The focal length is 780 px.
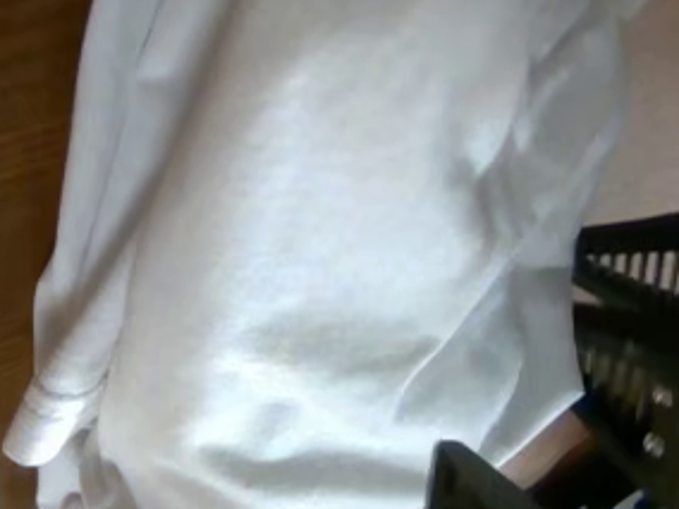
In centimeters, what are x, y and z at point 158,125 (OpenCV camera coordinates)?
(-3.2, -2.3, 13.5)

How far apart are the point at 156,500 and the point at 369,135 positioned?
0.283ft

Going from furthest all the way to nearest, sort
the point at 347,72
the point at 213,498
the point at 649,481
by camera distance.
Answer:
the point at 649,481 > the point at 213,498 > the point at 347,72

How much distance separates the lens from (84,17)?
0.471 feet

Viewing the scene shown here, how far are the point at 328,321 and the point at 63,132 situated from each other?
67mm

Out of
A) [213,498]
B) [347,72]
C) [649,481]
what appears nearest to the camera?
[347,72]

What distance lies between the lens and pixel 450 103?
140 millimetres

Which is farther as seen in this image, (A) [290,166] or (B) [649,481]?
(B) [649,481]

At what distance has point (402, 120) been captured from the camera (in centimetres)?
13.6

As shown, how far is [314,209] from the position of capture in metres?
0.135

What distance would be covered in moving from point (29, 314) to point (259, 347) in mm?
65

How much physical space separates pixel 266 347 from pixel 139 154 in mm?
42

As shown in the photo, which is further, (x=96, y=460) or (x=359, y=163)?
(x=96, y=460)

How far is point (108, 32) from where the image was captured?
0.445 ft

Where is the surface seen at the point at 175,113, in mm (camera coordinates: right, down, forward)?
(-29, -25, 133)

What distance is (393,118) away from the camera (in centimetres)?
13.4

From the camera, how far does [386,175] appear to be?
0.456 feet

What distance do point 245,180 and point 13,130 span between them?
5.4cm

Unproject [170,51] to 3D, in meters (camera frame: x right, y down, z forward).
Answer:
(-0.029, -0.035, 0.129)

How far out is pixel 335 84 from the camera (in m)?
0.126

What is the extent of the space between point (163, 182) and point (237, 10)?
33 millimetres

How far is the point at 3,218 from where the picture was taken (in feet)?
0.513
